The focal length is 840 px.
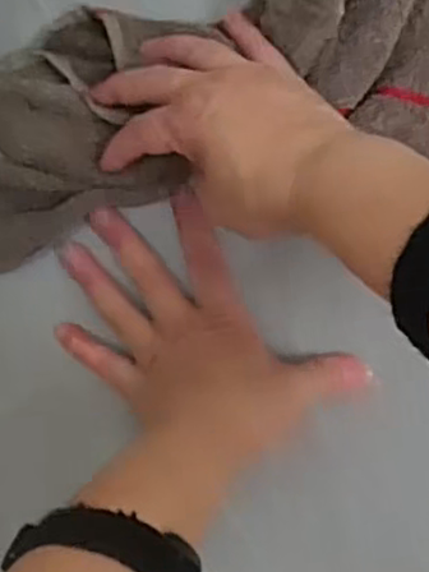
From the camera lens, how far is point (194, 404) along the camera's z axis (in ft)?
1.287

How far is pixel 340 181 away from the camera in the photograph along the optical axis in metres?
0.331

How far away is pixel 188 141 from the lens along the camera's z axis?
1.295 feet

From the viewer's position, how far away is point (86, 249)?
0.473 meters

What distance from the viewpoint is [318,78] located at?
1.427 feet

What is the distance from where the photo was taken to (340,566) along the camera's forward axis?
1.628 ft

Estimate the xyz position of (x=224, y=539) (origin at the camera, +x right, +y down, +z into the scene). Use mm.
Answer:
(6, 151, 495)

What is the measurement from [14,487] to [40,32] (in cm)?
25.9

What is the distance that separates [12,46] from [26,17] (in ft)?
0.059

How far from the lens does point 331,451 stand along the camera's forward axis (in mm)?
505

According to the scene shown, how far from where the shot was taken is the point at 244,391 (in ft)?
1.351

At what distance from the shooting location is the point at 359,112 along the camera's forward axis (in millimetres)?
440

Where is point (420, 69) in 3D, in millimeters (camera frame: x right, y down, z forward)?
(109, -115, 440)

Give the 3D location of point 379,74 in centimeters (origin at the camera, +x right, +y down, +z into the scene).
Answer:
(8.7, -11.1, 43.7)

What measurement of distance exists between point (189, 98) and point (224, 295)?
11.9 centimetres
